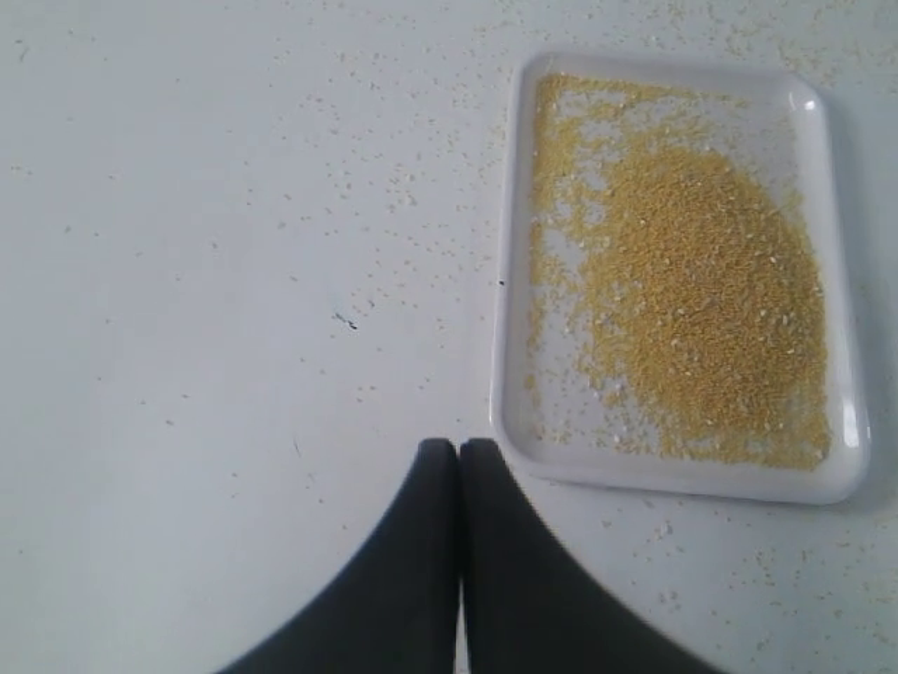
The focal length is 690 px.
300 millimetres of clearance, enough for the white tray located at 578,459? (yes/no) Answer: Yes.
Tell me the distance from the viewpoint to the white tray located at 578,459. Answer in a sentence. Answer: The range from the camera to the white tray located at 578,459 is 13.7 inches.
